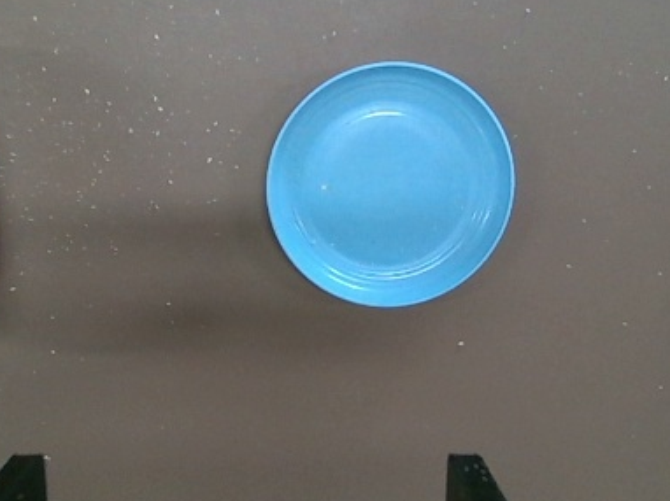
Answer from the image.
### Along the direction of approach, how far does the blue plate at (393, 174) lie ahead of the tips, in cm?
39.7

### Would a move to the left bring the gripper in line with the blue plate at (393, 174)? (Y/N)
N

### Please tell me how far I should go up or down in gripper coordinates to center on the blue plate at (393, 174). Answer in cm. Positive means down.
-5.9

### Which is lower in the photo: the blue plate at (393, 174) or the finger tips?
the finger tips

